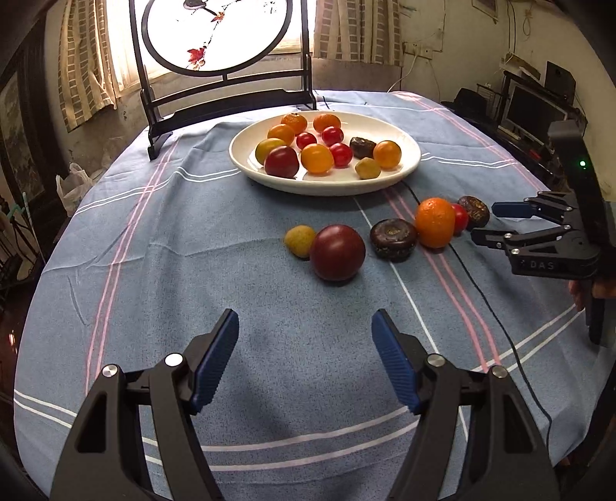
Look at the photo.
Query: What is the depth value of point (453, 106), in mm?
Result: Around 946 mm.
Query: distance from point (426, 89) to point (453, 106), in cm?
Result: Around 18.2 cm.
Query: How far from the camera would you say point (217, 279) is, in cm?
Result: Around 18.3 cm.
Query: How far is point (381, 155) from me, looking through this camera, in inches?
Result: Around 10.2 in.
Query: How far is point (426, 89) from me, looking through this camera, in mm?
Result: Around 975 mm.
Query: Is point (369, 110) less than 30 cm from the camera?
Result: No.
